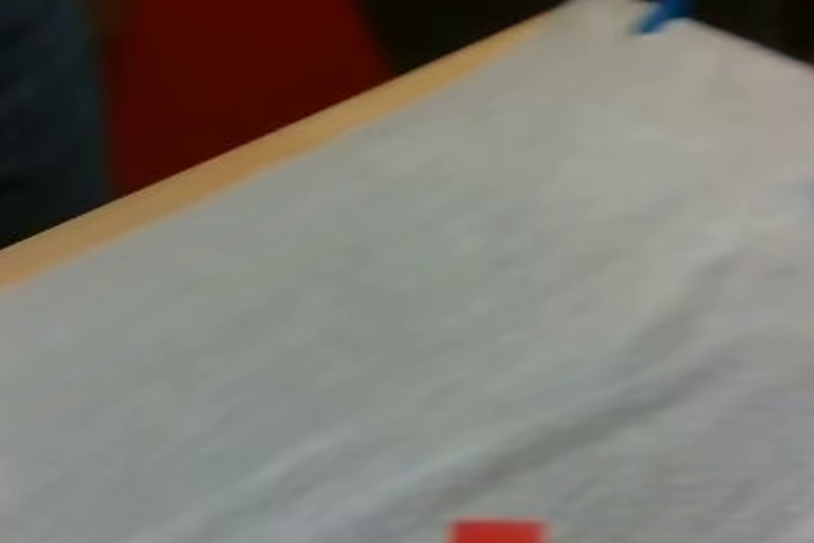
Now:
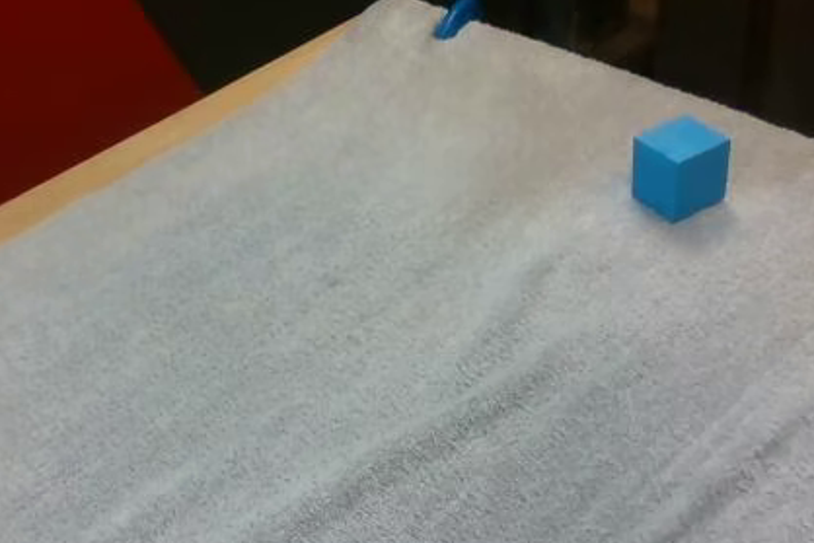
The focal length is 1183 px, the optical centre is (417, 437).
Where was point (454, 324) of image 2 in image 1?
[623, 314]
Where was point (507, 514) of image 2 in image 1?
[657, 507]
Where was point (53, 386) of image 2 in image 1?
[227, 341]
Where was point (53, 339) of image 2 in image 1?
[232, 297]
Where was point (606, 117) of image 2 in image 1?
[805, 119]
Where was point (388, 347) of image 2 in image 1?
[553, 331]
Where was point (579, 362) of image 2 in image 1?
[749, 363]
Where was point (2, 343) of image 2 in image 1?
[185, 297]
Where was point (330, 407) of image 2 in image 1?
[489, 385]
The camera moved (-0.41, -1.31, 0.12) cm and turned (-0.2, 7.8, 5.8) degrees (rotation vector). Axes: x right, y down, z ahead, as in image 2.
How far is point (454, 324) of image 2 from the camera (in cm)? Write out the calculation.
Same point in image 1: (623, 314)
Lens distortion: small
Without the rotation = (623, 314) rotated by (0.2, -7.8, -5.8) degrees = (447, 300)
Disparity in y = 300 - 324 = -24 px
Pixels from centre = 300 - 437 = -137 px
Depth = (focal length * move down - pixels from centre * move ahead) / disparity = (1183 * (-1.31) - (-137) * 0.12) / (-24) = (-1549.73 - (-16.44)) / (-24) = -1533.29 / (-24) = 63.9 cm
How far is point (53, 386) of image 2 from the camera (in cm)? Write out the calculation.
Same point in image 1: (227, 341)
Lens distortion: small
Without the rotation = (227, 341) rotated by (0.2, -7.8, -5.8) degrees = (48, 362)
Disparity in y = 362 - 386 = -24 px
Pixels from centre = 362 - 437 = -75 px
Depth = (focal length * move down - pixels from centre * move ahead) / disparity = (1183 * (-1.31) - (-75) * 0.12) / (-24) = (-1549.73 - (-9)) / (-24) = -1540.73 / (-24) = 64.2 cm
